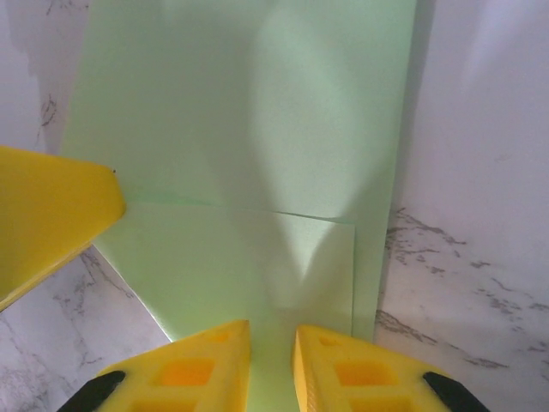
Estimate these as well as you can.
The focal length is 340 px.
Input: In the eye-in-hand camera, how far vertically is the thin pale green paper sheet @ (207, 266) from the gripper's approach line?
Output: Up by 1.4 cm
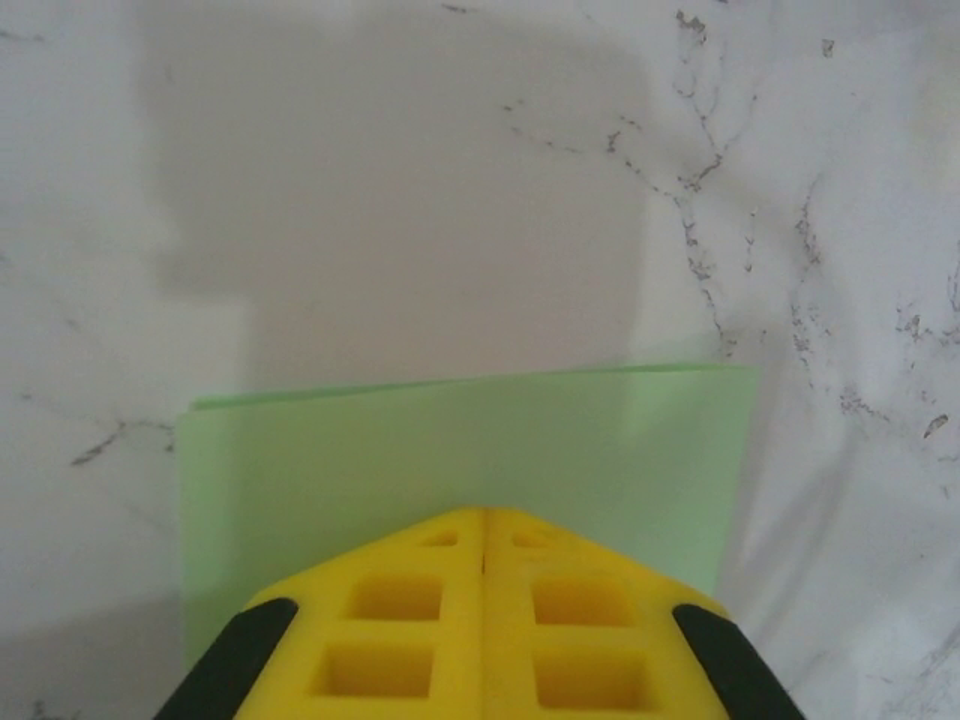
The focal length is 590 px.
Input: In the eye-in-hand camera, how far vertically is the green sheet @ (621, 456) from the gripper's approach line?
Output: Up by 0.5 cm
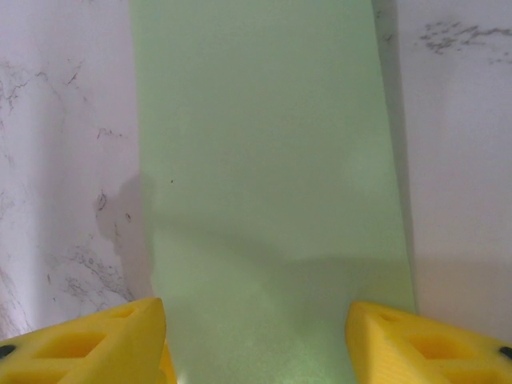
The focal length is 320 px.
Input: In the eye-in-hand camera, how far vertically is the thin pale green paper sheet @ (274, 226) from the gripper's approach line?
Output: Up by 1.8 cm
